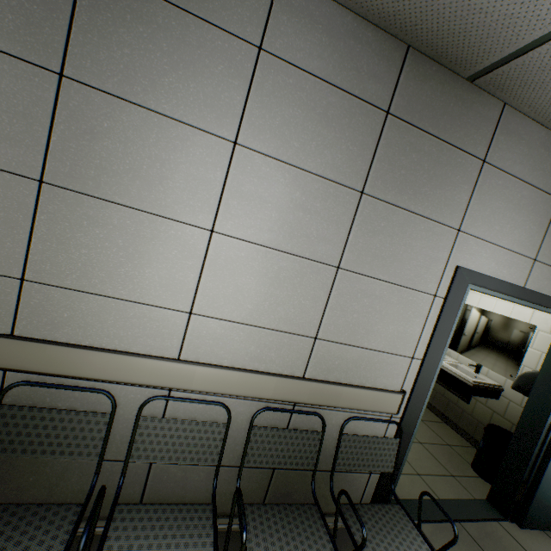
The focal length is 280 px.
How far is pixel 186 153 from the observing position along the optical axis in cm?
143

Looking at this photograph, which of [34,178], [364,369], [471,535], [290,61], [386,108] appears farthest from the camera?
[471,535]

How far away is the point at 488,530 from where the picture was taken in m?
2.54

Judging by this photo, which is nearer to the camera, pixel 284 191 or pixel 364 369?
pixel 284 191

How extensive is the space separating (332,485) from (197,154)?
7.45ft

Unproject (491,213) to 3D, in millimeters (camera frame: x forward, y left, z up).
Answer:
(1989, -1557, 444)

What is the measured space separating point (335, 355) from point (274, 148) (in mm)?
1370

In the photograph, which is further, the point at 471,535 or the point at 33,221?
the point at 471,535

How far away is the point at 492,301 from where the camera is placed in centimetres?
417

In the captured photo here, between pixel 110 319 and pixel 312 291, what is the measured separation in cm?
116

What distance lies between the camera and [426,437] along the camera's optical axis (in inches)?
150

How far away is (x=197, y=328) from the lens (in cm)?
162

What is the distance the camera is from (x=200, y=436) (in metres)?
1.65

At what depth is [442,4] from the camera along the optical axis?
4.32 feet

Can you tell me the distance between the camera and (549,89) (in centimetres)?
162

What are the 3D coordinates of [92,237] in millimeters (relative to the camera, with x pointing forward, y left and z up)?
(1397, 928, 194)

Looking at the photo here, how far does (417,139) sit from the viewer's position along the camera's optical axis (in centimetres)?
174

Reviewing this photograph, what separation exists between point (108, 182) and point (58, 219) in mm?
298

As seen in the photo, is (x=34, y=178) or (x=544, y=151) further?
(x=544, y=151)

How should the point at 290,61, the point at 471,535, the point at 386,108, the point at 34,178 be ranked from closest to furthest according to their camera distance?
the point at 34,178, the point at 290,61, the point at 386,108, the point at 471,535

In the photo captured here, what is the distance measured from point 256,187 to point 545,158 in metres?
2.16

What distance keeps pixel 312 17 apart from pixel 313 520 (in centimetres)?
284

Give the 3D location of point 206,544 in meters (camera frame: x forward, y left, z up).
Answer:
(1.36, 0.34, -1.33)
